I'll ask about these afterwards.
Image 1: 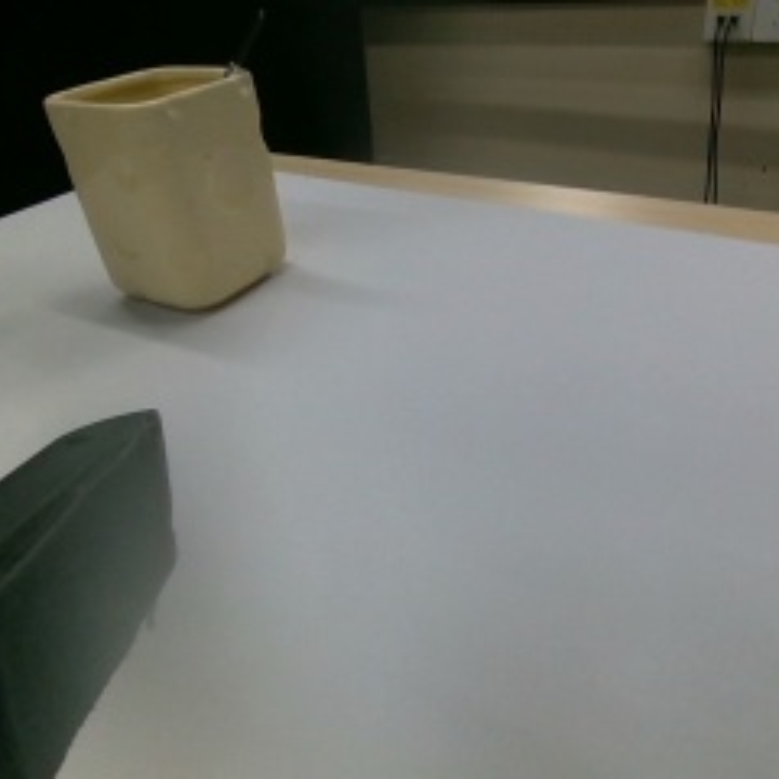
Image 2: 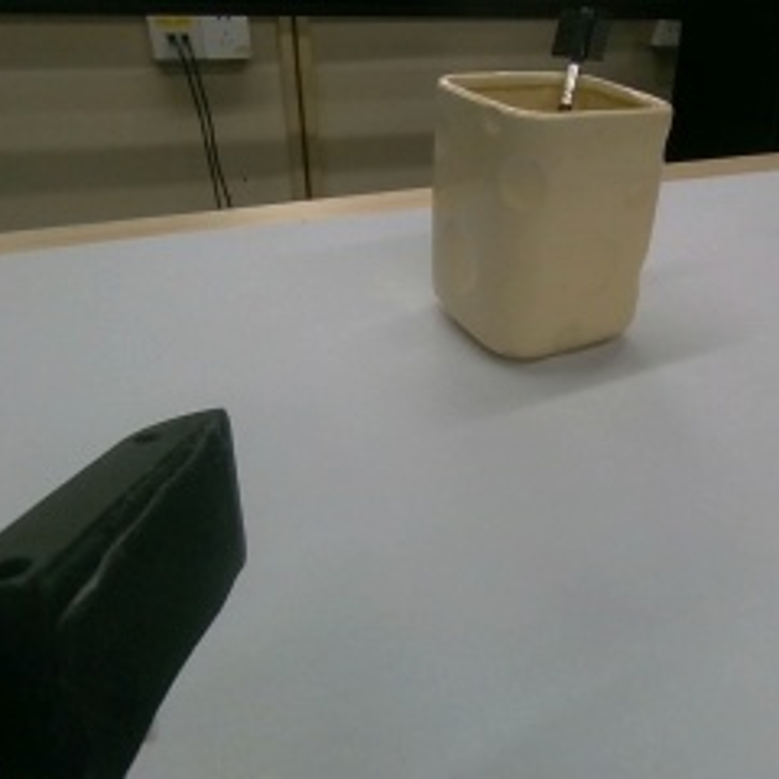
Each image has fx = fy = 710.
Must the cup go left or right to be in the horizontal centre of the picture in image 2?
left
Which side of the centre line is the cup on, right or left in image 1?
left
